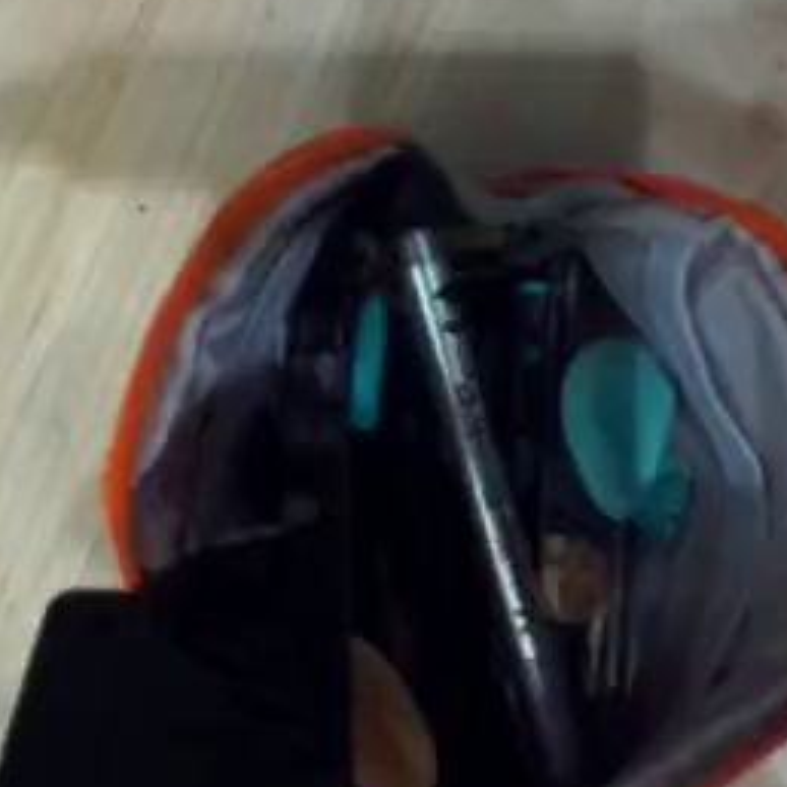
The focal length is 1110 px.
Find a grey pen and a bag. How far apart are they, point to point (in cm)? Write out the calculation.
Grey pen: at (535, 663), depth ≈ 24.4 cm
Bag: at (263, 425), depth ≈ 24.7 cm
Difference across the image ≈ 8.0 cm
Depth difference = 24.7 - 24.4 = 0.3 cm
Distance = √(difference across the image² + depth difference²) = √(8.0² + 0.3²) = 8.0 cm
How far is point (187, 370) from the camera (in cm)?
23.5
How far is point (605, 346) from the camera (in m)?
0.239
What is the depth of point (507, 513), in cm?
24.2
